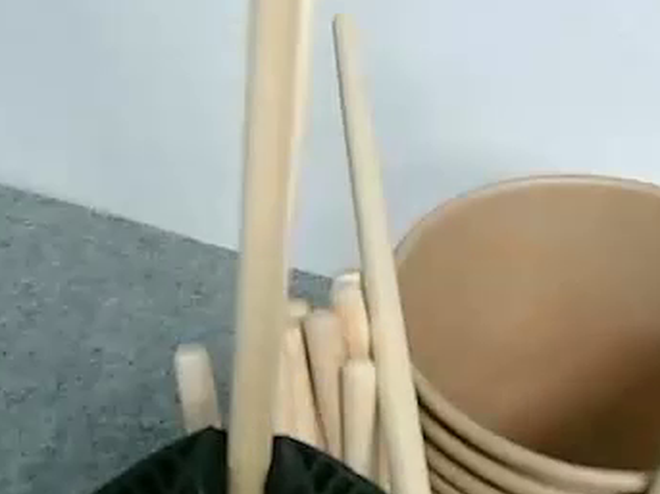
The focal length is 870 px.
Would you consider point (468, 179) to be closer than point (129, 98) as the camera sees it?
Yes

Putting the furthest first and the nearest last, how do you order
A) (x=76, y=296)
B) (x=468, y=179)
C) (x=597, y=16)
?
(x=76, y=296), (x=468, y=179), (x=597, y=16)

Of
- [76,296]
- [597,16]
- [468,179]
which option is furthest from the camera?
[76,296]

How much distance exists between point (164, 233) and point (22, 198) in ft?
0.313

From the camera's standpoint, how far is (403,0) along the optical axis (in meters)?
0.338

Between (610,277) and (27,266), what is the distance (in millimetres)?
338

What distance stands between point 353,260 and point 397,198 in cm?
4.6

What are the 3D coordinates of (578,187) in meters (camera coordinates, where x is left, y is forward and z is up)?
(-0.050, 0.178, 0.012)

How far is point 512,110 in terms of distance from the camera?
0.343m

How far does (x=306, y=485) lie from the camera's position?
0.110 m

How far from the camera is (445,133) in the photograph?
36.2 centimetres

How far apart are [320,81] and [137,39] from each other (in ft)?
0.316

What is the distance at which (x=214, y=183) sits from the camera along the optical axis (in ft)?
1.439

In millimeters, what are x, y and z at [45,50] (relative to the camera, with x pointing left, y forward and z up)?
(144, 441, 99)

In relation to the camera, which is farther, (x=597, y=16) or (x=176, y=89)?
(x=176, y=89)

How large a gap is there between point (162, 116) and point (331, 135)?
94 mm

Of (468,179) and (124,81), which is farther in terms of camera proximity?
(124,81)

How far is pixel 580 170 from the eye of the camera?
0.344 m

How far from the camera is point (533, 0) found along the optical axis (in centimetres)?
31.6

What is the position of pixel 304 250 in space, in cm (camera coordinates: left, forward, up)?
(1.3, 43.5, -0.2)

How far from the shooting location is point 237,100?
40.2 centimetres

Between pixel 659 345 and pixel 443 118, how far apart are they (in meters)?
0.187

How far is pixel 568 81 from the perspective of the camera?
0.326 m
